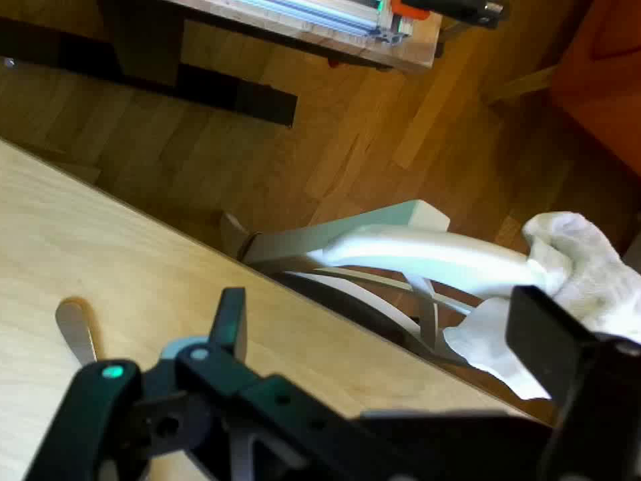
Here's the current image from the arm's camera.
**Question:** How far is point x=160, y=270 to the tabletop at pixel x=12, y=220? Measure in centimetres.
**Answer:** Approx. 13 cm

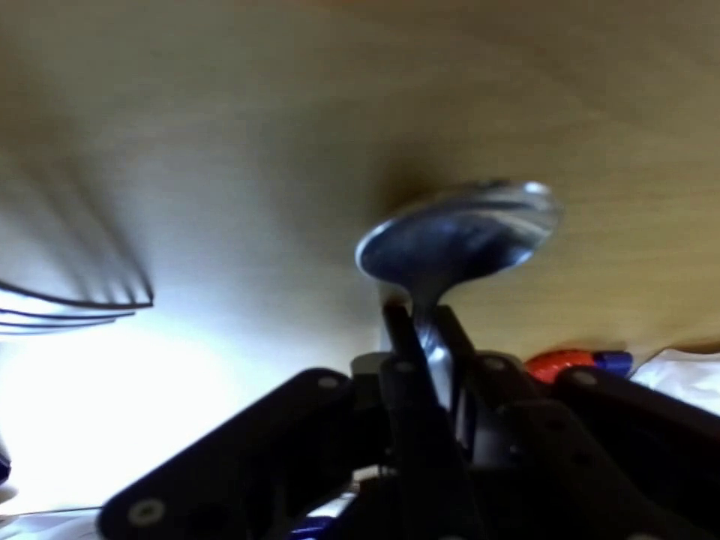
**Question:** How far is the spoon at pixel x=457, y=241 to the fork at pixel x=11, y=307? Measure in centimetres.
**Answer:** Approx. 10 cm

